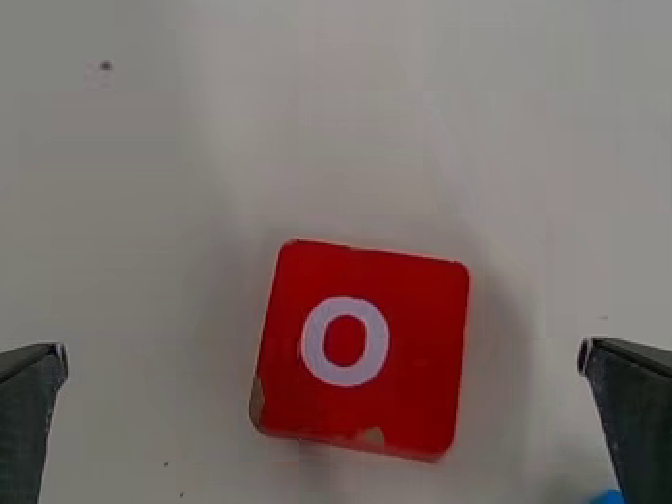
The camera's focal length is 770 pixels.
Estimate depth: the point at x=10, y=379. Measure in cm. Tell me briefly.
Around 8.5 centimeters.
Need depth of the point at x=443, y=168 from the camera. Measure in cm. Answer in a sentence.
It's 14.7 centimeters away.
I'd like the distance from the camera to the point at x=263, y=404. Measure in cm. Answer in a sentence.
That's 11.8 centimeters.
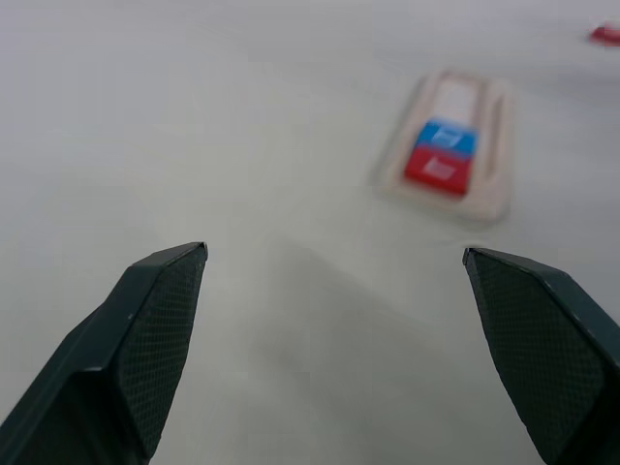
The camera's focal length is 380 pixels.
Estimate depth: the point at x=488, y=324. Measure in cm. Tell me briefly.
Around 9.1 centimeters.
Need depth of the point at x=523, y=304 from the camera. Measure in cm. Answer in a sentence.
It's 7.5 centimeters away.
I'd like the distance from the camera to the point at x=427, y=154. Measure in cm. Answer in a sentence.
That's 20.6 centimeters.
